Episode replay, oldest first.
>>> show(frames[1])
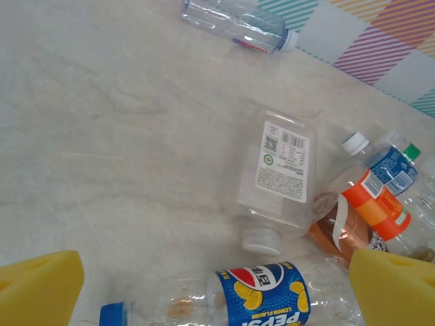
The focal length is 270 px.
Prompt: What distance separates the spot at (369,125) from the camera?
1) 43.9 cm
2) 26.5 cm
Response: 1

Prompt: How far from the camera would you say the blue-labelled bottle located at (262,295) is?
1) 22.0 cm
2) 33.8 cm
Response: 1

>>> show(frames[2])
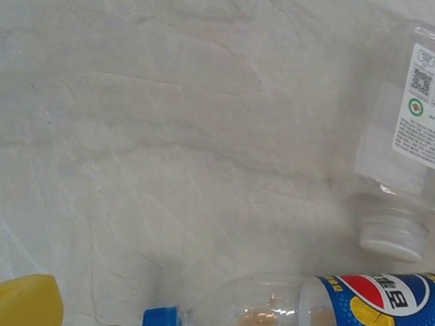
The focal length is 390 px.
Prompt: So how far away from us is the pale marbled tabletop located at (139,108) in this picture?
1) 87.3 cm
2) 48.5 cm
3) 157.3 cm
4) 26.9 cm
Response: 4

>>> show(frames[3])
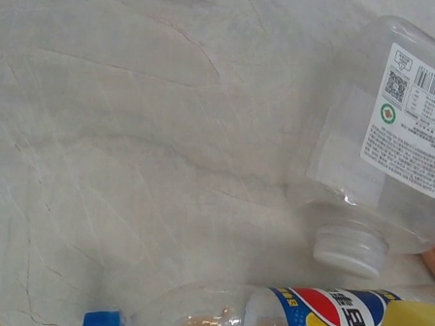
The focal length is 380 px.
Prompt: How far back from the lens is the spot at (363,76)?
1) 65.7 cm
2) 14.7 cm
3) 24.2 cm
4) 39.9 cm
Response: 3

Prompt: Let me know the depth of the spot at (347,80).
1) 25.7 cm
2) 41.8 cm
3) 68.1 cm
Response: 1

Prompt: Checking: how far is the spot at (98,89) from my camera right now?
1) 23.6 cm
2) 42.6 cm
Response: 1

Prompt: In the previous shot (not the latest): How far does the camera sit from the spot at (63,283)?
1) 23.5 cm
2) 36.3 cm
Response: 1

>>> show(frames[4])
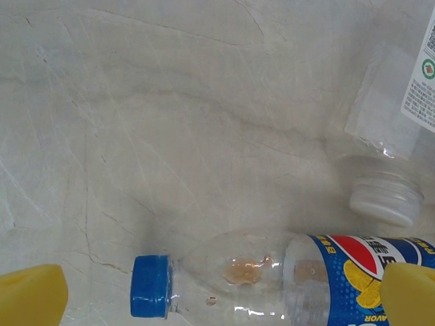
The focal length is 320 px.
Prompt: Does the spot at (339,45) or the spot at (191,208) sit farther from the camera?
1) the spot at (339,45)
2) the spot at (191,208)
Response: 1

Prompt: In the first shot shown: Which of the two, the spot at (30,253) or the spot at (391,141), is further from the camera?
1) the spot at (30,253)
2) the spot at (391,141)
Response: 2

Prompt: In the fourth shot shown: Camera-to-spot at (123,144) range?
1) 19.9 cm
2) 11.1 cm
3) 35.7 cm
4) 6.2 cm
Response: 1

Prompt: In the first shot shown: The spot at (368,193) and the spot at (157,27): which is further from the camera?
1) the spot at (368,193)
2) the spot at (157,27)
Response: 2

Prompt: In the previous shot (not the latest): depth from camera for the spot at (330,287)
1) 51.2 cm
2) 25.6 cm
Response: 2

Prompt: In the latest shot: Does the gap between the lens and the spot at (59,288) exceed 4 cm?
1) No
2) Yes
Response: 2

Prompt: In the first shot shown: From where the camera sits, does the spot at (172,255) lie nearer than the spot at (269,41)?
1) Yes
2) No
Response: 1

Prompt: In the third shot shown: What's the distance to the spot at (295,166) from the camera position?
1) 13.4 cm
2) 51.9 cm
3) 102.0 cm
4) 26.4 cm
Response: 4

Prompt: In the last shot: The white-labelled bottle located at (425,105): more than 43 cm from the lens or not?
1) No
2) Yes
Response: 1

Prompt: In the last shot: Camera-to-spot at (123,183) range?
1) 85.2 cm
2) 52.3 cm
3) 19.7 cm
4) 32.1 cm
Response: 3

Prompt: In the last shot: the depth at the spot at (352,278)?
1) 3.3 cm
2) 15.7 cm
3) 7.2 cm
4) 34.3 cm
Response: 2

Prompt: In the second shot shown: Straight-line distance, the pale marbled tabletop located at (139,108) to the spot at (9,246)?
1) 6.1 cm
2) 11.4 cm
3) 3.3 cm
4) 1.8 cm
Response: 2

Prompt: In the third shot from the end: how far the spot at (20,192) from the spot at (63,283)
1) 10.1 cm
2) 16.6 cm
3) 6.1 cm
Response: 3

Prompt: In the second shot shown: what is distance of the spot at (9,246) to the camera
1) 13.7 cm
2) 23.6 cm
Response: 2

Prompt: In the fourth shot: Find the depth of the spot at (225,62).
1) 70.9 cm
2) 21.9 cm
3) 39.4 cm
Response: 2

